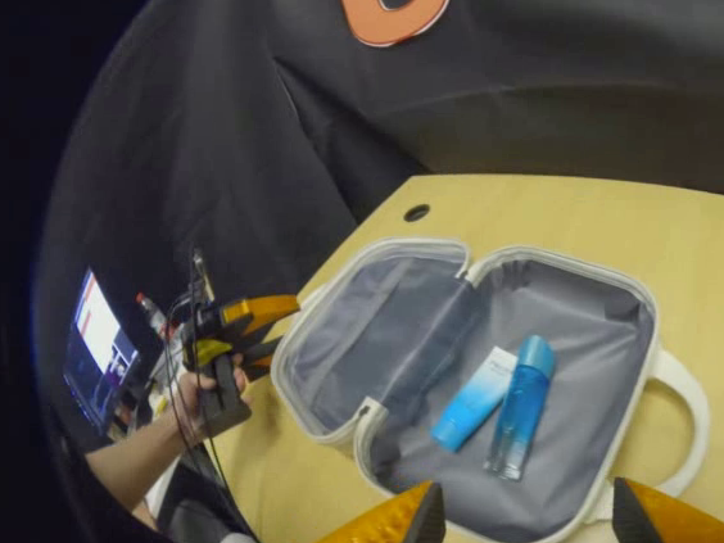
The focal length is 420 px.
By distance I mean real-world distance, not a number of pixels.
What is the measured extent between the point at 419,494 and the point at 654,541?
7.9 cm

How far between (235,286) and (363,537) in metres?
1.043

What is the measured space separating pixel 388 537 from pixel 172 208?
1.014m

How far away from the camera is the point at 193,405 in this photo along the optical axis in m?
0.442

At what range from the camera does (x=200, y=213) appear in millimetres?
947

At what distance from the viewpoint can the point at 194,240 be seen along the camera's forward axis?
1.003 meters

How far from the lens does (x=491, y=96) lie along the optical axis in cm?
62.3

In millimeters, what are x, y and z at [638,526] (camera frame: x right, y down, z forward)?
(75, 84, 81)

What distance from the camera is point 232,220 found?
945 mm

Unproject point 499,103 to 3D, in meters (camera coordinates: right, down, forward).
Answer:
(0.196, -0.323, 0.626)

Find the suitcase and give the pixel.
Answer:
(483,390)

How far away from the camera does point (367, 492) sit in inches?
16.72

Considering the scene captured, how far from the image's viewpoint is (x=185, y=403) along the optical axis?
44.2 centimetres

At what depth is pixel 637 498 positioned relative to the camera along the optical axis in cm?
9.1
